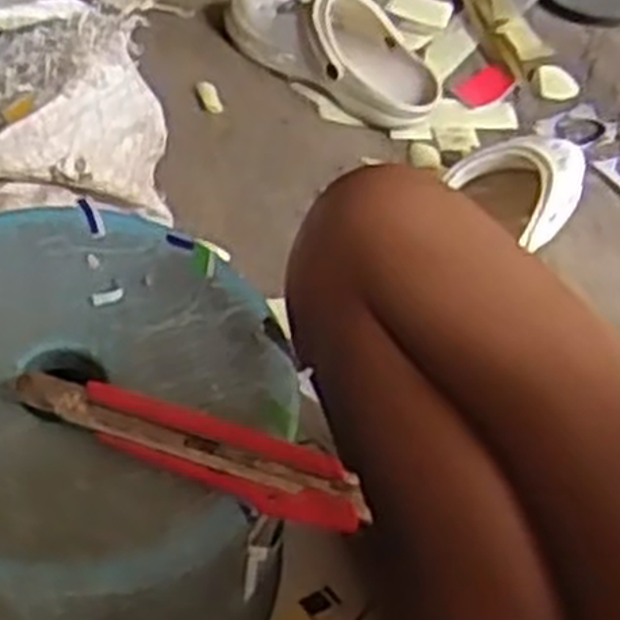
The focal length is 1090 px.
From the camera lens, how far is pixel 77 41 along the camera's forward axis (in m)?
0.775

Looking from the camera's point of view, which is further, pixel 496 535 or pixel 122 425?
pixel 496 535

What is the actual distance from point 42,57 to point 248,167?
11.85 inches

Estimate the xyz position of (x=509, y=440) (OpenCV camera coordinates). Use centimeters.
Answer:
(10.8, 7.1, 60.0)

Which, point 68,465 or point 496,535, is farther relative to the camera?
point 496,535

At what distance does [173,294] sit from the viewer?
548 mm

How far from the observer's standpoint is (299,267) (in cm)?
62.5

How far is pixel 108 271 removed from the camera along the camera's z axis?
21.74 inches

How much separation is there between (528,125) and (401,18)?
203mm

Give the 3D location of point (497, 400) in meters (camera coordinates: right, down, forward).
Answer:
(0.101, 0.050, 0.606)

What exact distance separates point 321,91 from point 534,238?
0.977ft

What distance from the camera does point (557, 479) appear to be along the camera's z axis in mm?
596

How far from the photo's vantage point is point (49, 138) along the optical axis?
0.754 meters

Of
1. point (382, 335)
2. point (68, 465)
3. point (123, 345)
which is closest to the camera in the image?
point (68, 465)

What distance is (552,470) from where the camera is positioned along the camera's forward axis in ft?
1.961

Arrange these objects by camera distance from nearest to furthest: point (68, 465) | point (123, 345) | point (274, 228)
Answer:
point (68, 465), point (123, 345), point (274, 228)

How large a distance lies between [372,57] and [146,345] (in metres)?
0.675

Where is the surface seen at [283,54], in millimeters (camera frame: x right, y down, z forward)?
(-29, -256, 1147)

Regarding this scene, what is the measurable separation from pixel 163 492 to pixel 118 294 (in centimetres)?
11.6

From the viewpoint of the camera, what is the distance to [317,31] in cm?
111.9

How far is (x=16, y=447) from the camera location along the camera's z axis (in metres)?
0.480

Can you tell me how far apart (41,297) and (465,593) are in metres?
0.265

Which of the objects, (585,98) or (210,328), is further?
(585,98)
